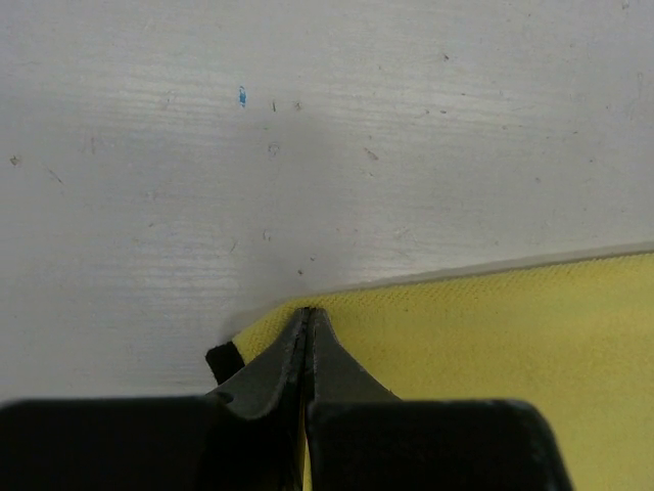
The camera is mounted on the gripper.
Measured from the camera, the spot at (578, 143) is 14.6 centimeters away.
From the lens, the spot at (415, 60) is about 13.4 centimeters away.
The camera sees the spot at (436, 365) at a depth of 15.9 centimeters.
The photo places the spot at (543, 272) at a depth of 15.4 centimeters.
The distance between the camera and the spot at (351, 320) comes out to 15.2 centimeters.
